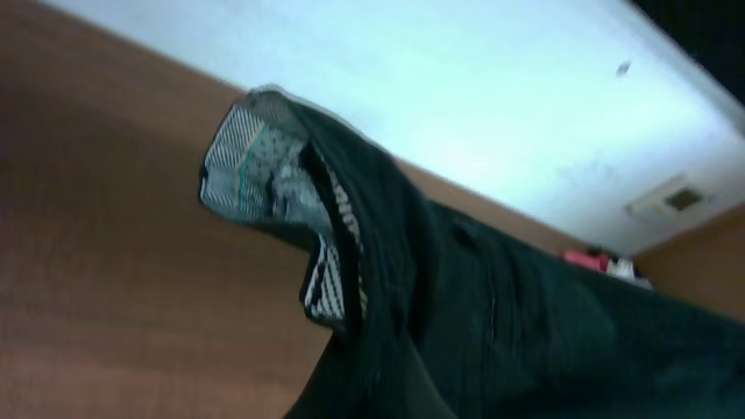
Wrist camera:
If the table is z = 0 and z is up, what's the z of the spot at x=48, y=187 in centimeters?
Approx. 0.0 centimetres
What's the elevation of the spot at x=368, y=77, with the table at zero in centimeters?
Approx. 12.2 centimetres
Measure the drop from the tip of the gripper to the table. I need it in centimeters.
Approx. 30.9 centimetres
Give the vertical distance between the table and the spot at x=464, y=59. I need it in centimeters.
Approx. 22.0 centimetres
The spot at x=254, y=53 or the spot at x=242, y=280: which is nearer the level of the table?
The spot at x=242, y=280
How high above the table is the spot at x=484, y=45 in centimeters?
Approx. 25.2 centimetres
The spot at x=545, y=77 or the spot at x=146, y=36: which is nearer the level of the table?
The spot at x=146, y=36
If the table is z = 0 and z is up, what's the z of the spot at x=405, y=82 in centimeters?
Approx. 14.3 centimetres
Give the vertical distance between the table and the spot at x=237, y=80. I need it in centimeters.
Approx. 1.8 centimetres
